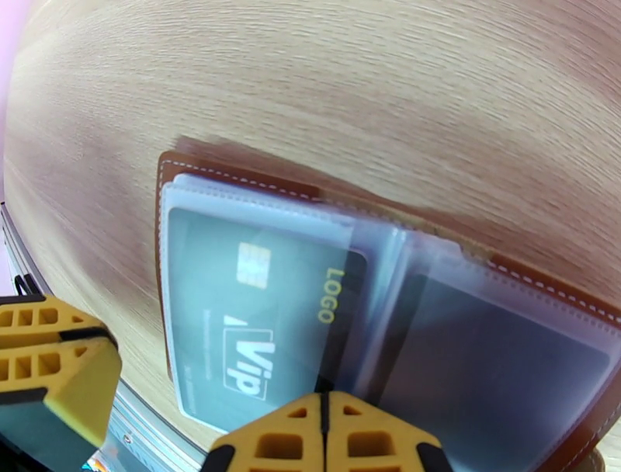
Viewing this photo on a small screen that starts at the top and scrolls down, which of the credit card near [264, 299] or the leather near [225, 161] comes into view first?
the leather
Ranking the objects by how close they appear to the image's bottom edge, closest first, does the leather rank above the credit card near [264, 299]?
no
